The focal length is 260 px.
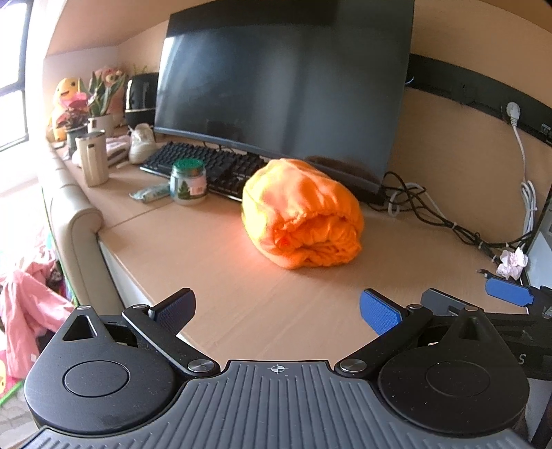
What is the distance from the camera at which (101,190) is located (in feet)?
1.760

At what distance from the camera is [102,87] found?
0.902 m

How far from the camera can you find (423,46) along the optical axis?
401mm

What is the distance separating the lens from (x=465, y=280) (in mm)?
368

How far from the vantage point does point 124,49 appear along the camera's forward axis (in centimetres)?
108.9

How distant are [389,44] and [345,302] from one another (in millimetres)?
413

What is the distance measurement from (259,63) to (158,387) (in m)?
0.564

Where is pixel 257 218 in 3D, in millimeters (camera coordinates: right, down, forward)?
(-25, -11, 349)

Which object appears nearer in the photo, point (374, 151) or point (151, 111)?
point (374, 151)

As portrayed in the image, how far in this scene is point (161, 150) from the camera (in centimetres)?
66.0

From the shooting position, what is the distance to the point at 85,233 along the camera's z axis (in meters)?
0.368

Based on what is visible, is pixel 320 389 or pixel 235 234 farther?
pixel 235 234

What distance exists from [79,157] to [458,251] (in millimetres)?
912

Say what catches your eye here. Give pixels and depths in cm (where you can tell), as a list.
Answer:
- beige tumbler (91, 157): 49.8 cm
- orange garment (302, 214): 34.1 cm
- black keyboard (207, 166)
- green-lidded jar (188, 181): 47.3 cm
- wooden desk (242, 294): 32.2 cm
- large dark monitor (283, 90): 45.9 cm

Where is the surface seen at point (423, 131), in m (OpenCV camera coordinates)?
(0.331, -0.214, 0.484)

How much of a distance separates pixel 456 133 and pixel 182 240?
0.596m

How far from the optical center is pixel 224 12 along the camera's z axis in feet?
1.516

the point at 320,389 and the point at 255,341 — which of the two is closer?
the point at 320,389
